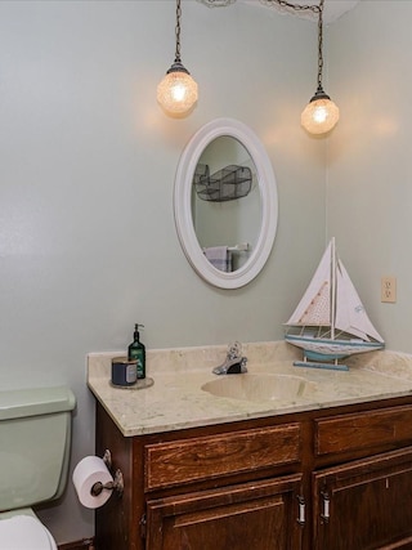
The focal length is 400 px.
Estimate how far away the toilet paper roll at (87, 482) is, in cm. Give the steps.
Opposite edges: (92, 455), (92, 509)
Real size ≈ 16.7 cm
Size in pixels = 509 − 455 = 54 px
Depth = focal length × real size / size in pixels = 400 × 16.7 / 54 = 123.7 cm
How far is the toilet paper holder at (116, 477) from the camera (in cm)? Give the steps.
Opposite edges: (108, 449), (92, 495)
Real size ≈ 15.2 cm
Size in pixels = √((108 − 92)² + (495 − 449)²) = 49 px
Depth = focal length × real size / size in pixels = 400 × 15.2 / 49 = 124.1 cm
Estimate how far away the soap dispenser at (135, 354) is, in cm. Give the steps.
Opposite edges: (136, 323), (137, 379)
Real size ≈ 22.8 cm
Size in pixels = √((137 − 136)² + (379 − 323)²) = 56 px
Depth = focal length × real size / size in pixels = 400 × 22.8 / 56 = 162.9 cm
